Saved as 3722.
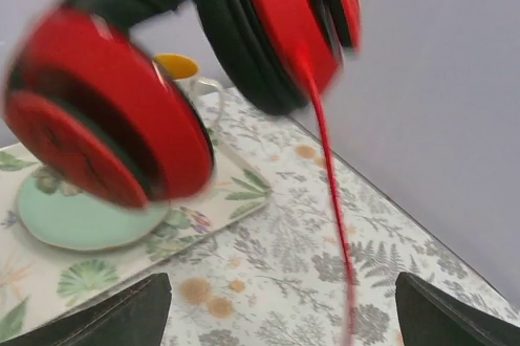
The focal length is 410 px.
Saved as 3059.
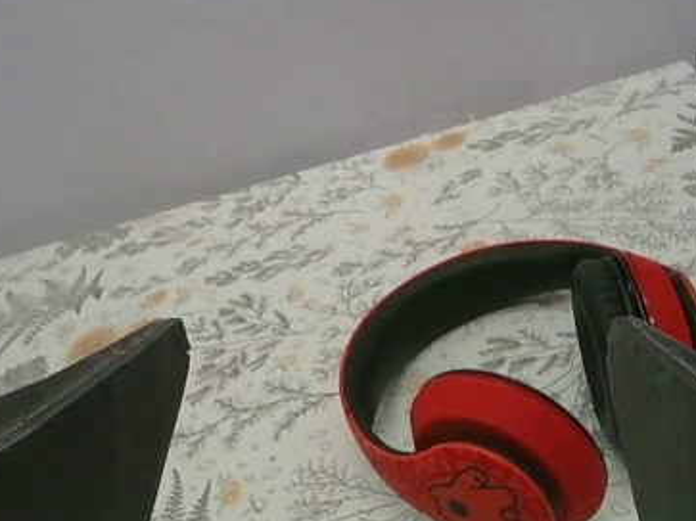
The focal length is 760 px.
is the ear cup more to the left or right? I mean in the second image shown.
right
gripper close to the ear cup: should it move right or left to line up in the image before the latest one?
left
